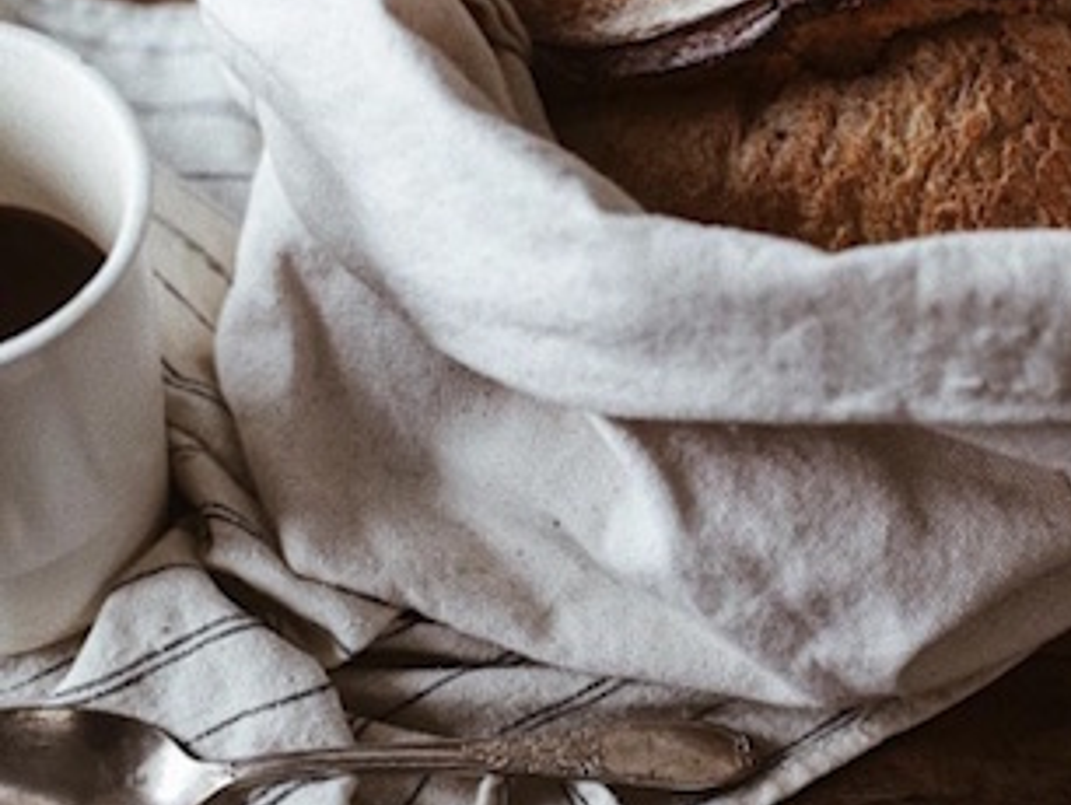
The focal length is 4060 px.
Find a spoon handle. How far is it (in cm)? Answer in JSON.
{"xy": [540, 757], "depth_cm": 93.4}
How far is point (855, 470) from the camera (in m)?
0.924
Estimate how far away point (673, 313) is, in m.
0.867
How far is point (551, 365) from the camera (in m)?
0.885
